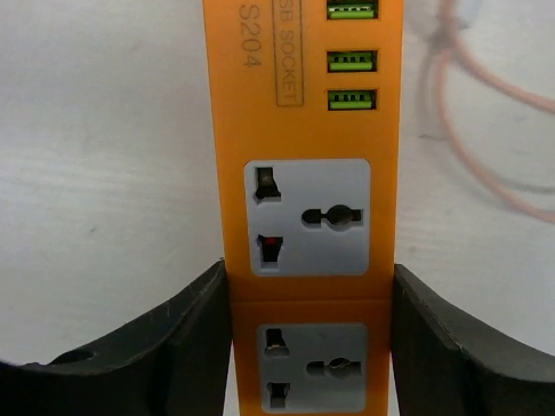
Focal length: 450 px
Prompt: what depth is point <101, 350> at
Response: 3.1 inches.

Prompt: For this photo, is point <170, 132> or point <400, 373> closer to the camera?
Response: Point <400, 373>.

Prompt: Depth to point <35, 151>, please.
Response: 6.4 inches.

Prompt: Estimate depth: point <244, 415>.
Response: 5.7 inches.

